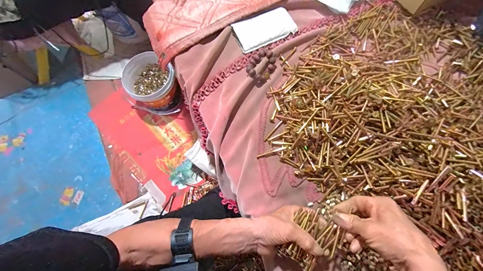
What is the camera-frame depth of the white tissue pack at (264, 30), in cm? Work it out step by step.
Edge pixels: (237, 39), (291, 18)
Actual size across the line of sight ≈ 15.6 cm
Size in the image = √((291 − 237)² + (39 − 18)²) = 58 px
Focal length ≈ 220 px
Depth = focal length × actual size / size in the image = 220 × 15.6 / 58 = 59.2 cm
